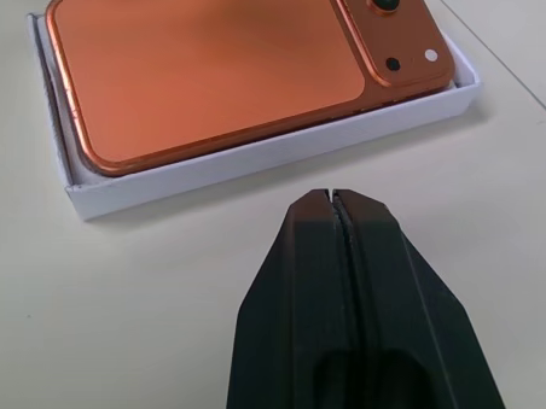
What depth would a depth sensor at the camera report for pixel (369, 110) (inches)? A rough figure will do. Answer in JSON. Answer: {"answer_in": 8}
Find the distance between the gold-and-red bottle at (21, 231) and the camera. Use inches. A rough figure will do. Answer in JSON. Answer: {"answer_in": null}
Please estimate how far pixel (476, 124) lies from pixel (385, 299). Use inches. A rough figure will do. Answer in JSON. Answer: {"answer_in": 8}
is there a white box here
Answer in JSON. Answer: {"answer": true}
